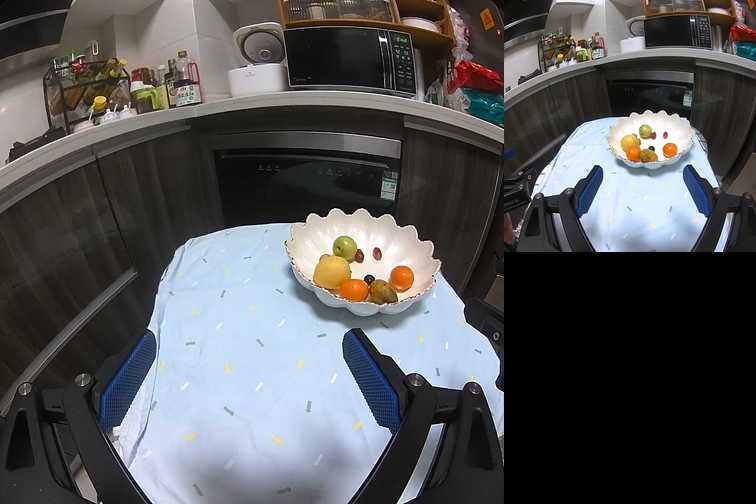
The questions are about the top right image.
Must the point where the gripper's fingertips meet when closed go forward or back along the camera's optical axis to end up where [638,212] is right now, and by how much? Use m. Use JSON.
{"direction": "forward", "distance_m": 0.089}

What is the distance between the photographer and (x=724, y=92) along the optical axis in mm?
395

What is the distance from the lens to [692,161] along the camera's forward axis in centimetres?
30.9

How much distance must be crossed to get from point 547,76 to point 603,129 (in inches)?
17.12

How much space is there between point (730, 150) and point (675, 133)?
410 mm

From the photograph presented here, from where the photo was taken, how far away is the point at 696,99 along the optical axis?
0.50 metres

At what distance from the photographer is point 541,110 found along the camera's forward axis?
20.77 inches

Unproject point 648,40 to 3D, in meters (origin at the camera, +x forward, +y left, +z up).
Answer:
(0.657, -0.109, 0.584)

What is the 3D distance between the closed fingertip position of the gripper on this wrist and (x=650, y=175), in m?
0.20

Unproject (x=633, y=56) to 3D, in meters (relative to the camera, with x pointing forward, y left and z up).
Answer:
(0.561, -0.009, 0.372)

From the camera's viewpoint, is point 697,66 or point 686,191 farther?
point 697,66

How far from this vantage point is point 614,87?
0.80 meters

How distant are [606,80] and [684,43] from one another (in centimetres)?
58.5

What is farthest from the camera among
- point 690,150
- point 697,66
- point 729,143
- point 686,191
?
point 729,143

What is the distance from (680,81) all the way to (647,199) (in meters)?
0.52

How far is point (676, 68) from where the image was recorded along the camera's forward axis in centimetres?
49.4

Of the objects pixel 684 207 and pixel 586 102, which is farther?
pixel 586 102

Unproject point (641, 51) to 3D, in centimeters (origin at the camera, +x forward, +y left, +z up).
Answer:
(52.0, -4.9, 37.8)

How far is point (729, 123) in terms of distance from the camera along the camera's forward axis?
1.435 feet

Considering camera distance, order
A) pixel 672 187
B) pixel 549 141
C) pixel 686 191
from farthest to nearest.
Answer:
pixel 549 141, pixel 672 187, pixel 686 191

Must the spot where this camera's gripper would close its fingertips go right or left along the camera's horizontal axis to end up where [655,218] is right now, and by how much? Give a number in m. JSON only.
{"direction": "right", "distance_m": 0.033}

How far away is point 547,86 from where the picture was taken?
0.52 m

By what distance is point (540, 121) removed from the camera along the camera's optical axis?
0.54m

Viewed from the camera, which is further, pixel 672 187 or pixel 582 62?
pixel 582 62

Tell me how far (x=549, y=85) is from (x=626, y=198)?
662 millimetres

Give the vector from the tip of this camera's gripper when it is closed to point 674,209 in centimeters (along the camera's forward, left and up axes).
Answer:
(7.6, -8.0, -13.9)

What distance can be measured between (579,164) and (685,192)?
0.34m
